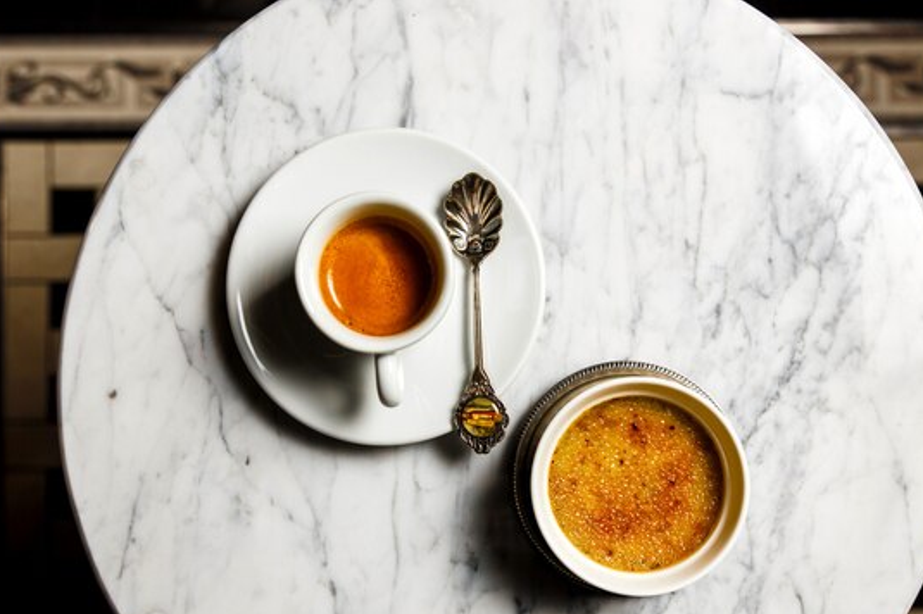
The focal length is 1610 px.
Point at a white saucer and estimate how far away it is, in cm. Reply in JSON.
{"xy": [352, 375], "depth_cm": 63.4}
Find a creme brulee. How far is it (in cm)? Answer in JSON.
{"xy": [635, 483], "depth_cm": 62.4}
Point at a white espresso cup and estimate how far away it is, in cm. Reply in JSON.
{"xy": [347, 333], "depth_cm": 59.7}
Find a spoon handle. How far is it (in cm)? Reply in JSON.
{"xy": [480, 394], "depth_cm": 62.5}
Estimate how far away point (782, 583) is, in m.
0.65
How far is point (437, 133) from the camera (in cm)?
64.3
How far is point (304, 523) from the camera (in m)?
0.64
